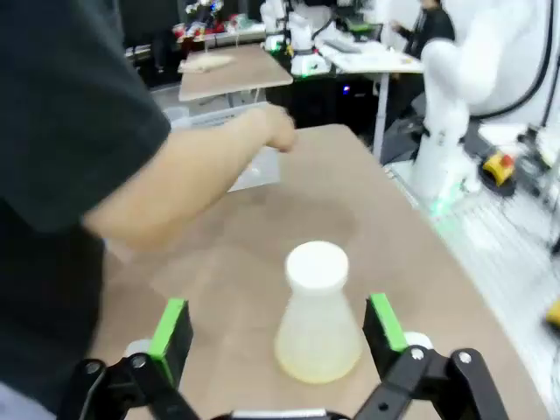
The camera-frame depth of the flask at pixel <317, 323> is 10.9 in.
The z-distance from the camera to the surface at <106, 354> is 15.0 in.
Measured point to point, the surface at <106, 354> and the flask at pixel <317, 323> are 12.6 in apart.
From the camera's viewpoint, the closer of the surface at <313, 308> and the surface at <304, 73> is the surface at <313, 308>.
